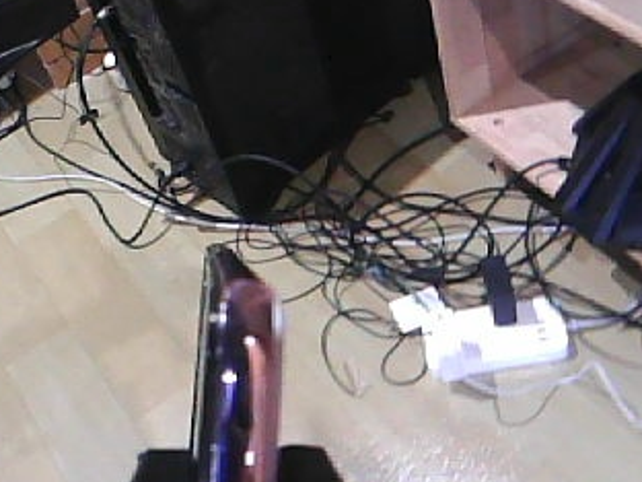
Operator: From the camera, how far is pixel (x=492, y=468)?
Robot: 1.278 meters
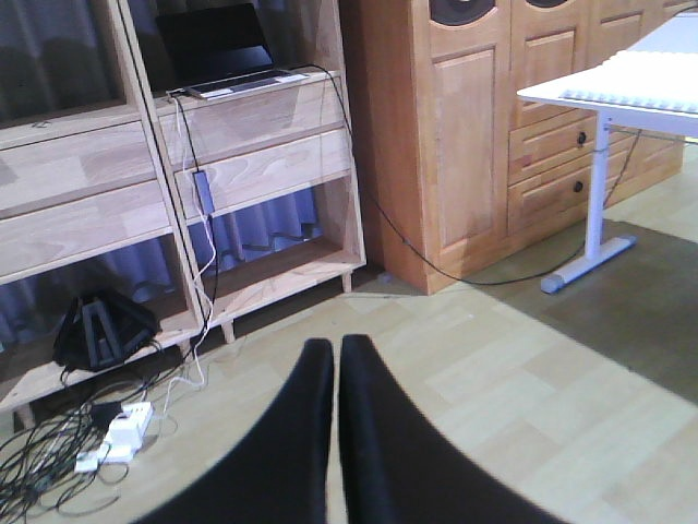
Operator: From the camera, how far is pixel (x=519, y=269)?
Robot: 1.945 meters
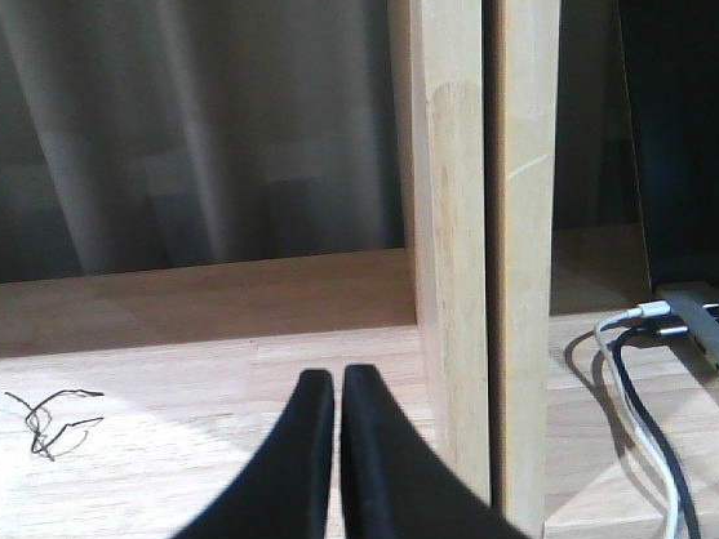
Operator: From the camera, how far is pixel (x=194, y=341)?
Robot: 0.459 meters
